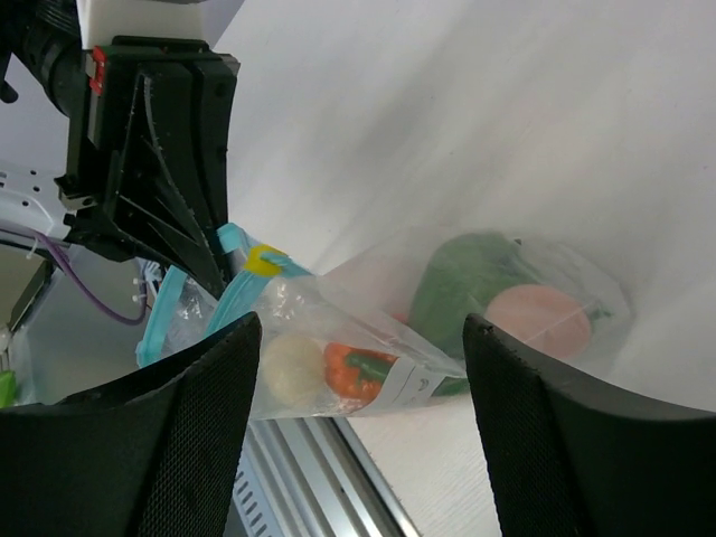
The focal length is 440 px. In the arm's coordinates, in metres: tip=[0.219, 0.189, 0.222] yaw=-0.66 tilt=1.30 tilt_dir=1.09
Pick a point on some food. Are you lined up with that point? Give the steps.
Food: pixel (540, 316)
Where the gripper would land, going straight down: (521, 378)
Gap right in the picture ≈ 0.023 m
Gap up in the picture ≈ 0.039 m
Picture right, in the arm's axes = (cos(yaw), sin(yaw)) = (cos(-0.66), sin(-0.66)) = (0.790, -0.613)
Picture up, in the arm's axes = (-sin(yaw), cos(yaw)) = (0.613, 0.790)
Move = gap right · picture right + gap up · picture up = 0.023 · (0.790, -0.613) + 0.039 · (0.613, 0.790) = (0.042, 0.017) m
Goal = tip + move = (0.219, 0.189) + (0.042, 0.017) = (0.261, 0.206) m
Distance to move = √(0.042² + 0.017²) = 0.045 m
Lined up (within 0.02 m)? 0.045 ≥ 0.02, so no
